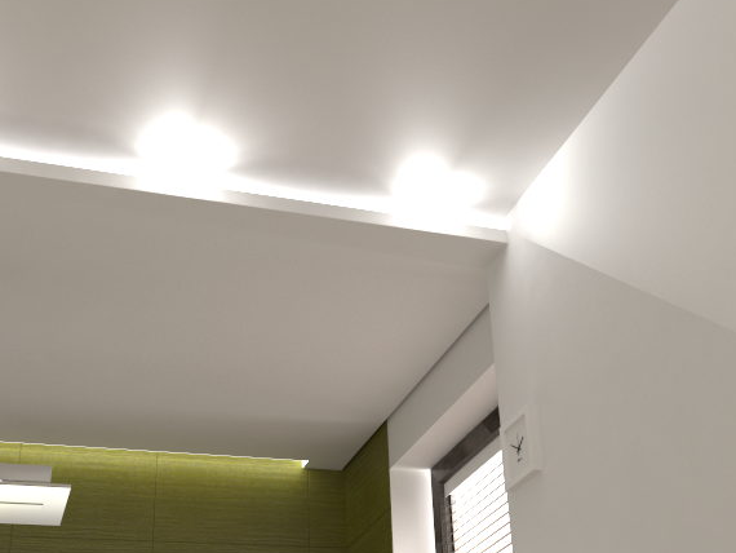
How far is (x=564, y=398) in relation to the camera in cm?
281

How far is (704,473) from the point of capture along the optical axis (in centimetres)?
220

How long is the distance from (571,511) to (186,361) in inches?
64.2

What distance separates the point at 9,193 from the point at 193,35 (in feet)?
2.34

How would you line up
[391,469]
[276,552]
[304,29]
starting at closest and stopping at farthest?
[304,29], [391,469], [276,552]

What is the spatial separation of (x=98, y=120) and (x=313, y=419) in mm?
1854

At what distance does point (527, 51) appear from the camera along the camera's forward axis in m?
2.65

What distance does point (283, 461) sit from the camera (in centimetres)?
486

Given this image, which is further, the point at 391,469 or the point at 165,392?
the point at 391,469

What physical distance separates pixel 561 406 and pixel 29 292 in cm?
161

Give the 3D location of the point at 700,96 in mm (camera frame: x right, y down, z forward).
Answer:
(701, -380, 2378)

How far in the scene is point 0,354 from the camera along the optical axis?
3787mm

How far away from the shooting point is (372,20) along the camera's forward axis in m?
2.55

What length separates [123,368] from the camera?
3.92 metres

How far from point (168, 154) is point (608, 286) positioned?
1168 mm

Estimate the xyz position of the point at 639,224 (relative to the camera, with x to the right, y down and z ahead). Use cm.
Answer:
(62, -12, 256)

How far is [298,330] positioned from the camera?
371cm

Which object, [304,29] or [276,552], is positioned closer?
[304,29]

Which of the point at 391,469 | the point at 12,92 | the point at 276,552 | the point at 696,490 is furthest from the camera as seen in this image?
the point at 276,552

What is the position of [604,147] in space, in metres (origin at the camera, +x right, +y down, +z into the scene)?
(0.58, -0.31, 2.76)

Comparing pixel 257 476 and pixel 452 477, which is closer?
pixel 452 477

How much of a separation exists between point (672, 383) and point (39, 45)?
1.56m

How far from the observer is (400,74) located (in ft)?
8.92
